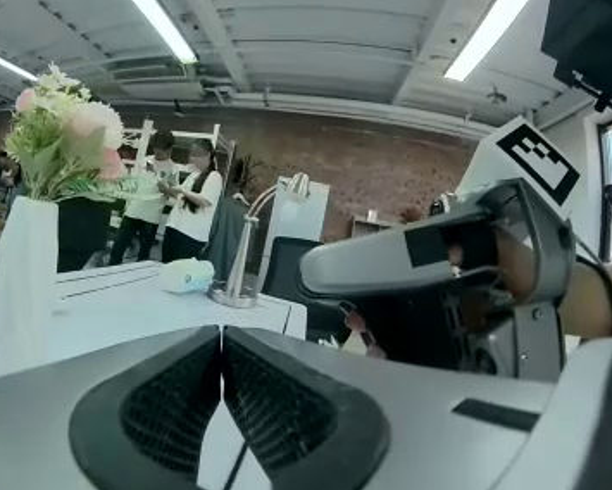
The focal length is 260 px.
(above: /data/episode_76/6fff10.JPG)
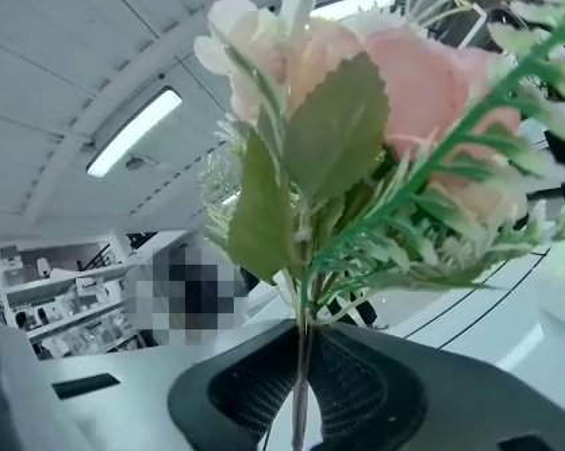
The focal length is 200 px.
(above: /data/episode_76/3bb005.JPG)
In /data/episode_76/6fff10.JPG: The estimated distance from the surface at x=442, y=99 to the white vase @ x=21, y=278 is 383cm.
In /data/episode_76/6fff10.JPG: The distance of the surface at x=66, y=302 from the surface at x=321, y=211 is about 238cm.
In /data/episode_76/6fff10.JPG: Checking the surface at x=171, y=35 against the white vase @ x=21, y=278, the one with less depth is the white vase @ x=21, y=278.
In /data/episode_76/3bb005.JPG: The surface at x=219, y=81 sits 192cm from the camera.
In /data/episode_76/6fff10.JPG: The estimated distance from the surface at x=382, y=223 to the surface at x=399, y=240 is 312cm.
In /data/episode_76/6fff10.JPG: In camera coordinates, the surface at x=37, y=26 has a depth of 130cm.
